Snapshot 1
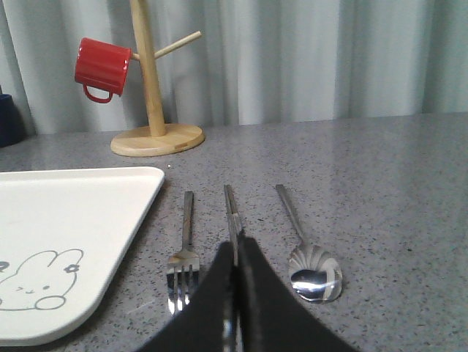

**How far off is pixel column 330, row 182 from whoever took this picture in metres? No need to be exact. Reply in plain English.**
Around 0.41 m.

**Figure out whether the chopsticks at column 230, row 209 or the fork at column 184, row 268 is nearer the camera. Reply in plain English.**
The fork is nearer.

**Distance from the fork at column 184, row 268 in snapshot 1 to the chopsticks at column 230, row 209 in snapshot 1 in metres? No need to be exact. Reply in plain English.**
My estimate is 0.11 m.

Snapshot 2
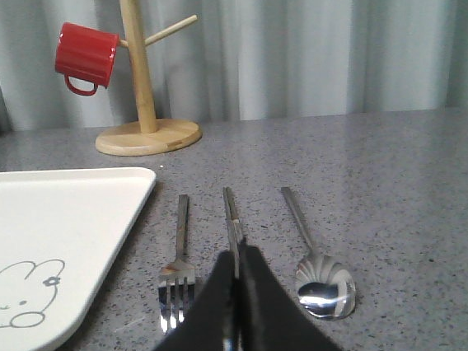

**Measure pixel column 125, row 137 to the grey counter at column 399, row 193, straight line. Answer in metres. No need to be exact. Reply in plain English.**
approx 0.36 m

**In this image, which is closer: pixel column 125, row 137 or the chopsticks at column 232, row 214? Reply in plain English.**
The chopsticks at column 232, row 214 is nearer.

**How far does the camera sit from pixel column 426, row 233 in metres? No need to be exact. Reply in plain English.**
0.32 m.

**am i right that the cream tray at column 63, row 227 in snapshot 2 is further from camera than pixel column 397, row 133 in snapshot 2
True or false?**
False

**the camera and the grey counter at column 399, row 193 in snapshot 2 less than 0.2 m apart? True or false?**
False

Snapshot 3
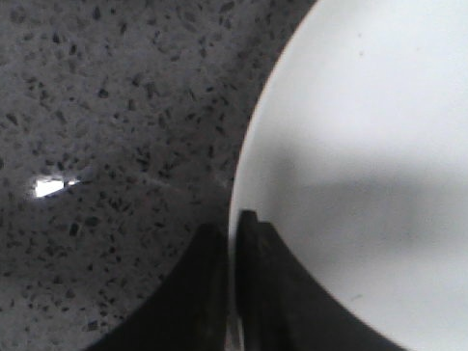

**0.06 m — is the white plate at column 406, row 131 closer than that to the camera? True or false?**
False

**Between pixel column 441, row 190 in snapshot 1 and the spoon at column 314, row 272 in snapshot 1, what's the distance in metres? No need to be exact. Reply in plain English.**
About 0.21 m, straight-line.

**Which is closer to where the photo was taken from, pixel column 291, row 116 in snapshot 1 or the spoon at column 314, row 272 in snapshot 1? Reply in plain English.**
The spoon at column 314, row 272 in snapshot 1 is nearer.

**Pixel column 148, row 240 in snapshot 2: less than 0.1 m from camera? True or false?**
False

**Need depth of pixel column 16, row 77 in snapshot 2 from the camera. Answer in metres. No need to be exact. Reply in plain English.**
That's 0.66 m.

